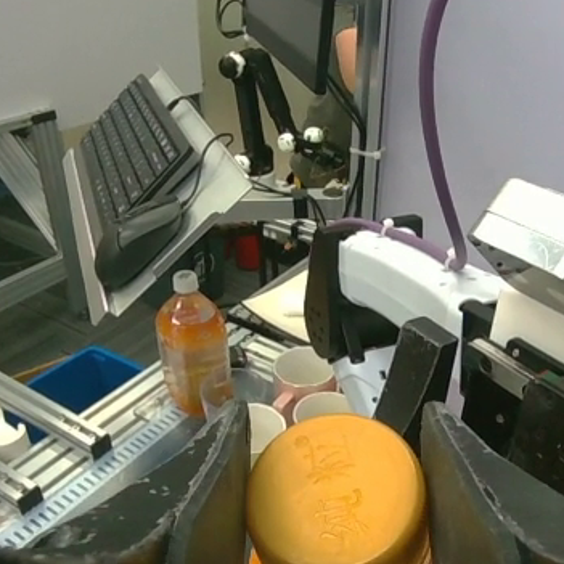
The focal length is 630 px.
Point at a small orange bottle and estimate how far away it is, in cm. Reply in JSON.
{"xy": [190, 323], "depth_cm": 81.4}
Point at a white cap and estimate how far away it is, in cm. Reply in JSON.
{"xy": [187, 283], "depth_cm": 80.9}
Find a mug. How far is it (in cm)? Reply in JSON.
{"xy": [304, 375], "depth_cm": 81.6}
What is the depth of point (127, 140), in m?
0.738
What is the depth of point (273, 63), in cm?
133.3
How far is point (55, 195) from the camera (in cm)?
223.5
